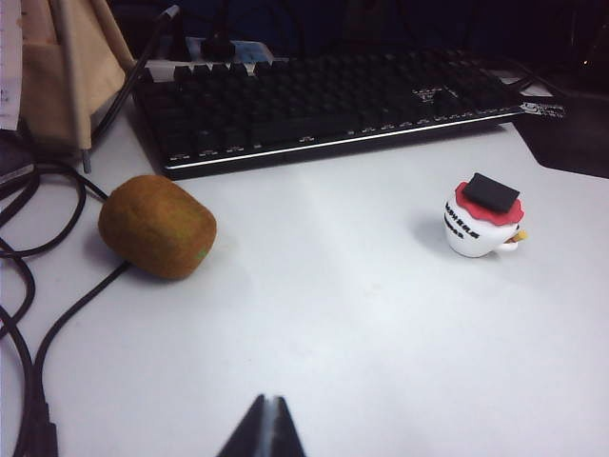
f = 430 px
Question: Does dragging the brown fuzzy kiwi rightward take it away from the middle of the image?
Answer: no

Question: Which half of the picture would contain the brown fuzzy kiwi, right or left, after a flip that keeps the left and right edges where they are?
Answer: left

